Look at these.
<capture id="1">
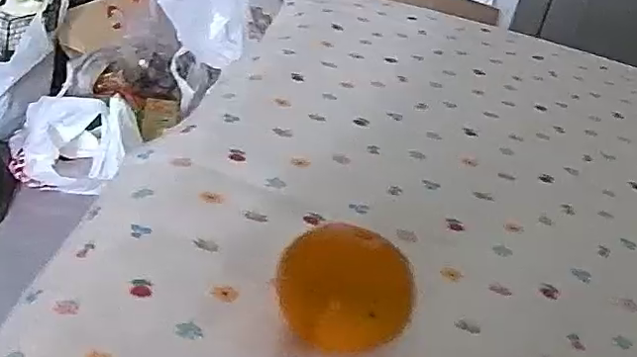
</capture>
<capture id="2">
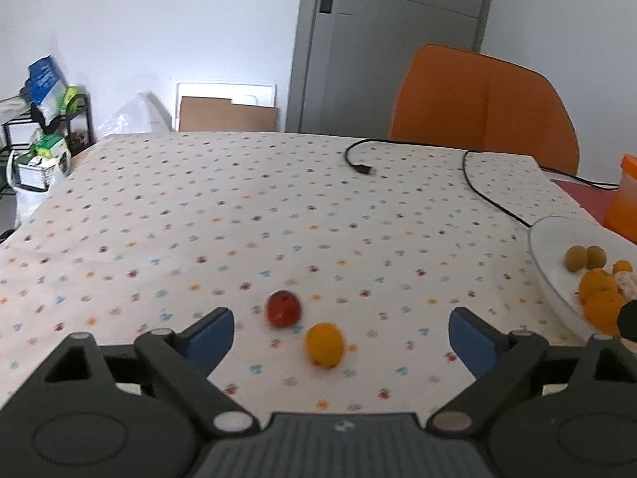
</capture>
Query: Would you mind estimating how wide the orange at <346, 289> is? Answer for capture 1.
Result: I'd put it at 1.6 inches.
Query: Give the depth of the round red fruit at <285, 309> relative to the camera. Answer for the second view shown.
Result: Looks like 9.2 inches.
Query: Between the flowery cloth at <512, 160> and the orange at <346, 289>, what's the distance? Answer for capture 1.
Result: Around 6.7 inches.
